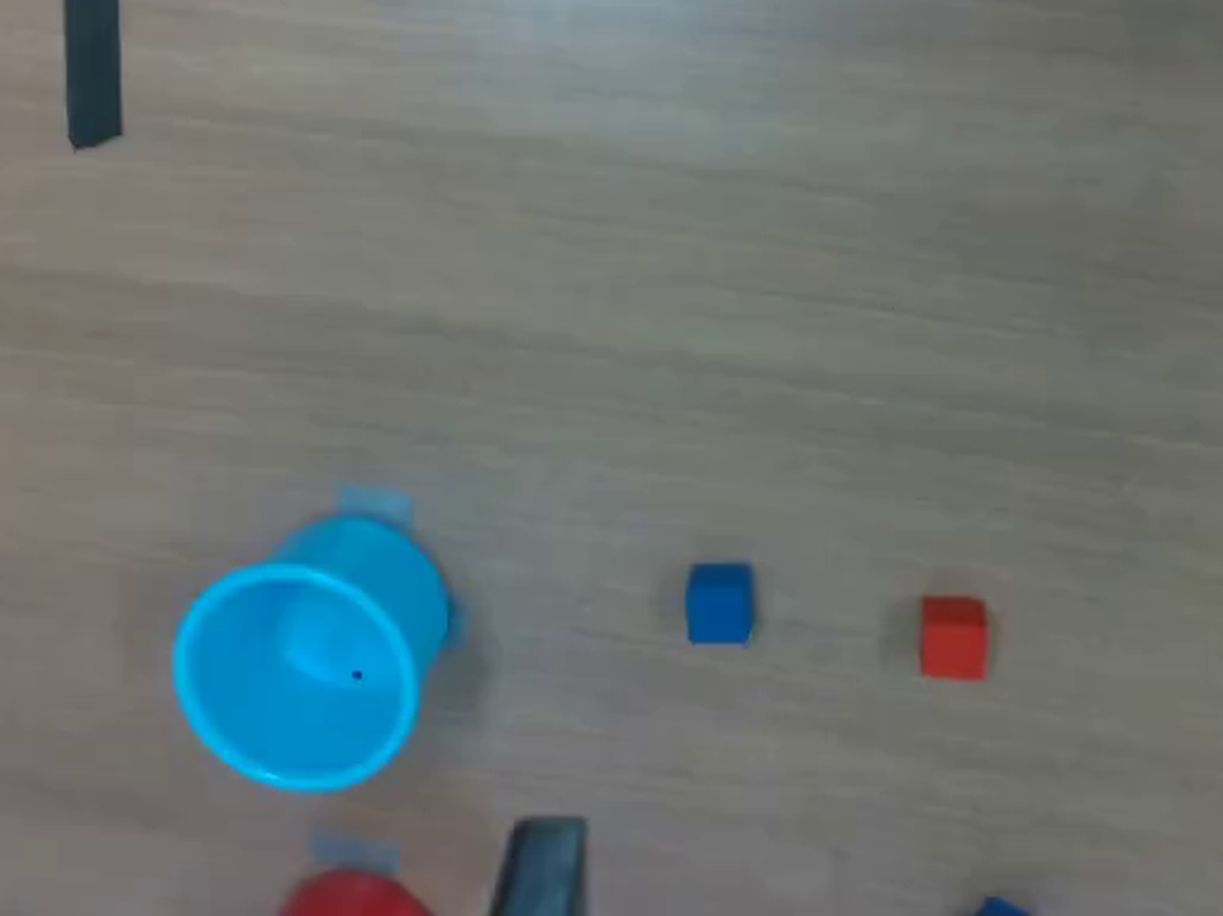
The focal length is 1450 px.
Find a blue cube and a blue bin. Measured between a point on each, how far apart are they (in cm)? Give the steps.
Blue cube: at (722, 605), depth ~ 60.0 cm
Blue bin: at (305, 653), depth ~ 65.2 cm
Offset in the image plane ~ 18.7 cm
Depth offset = 65.2 - 60.0 = 5.2 cm
Total distance = sqrt(offset in the image plane**2 + depth offset**2) = sqrt(18.7**2 + 5.2**2) = 19.4 cm
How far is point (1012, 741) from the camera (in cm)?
63.2
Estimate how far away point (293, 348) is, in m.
0.62
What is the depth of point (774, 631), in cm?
63.0
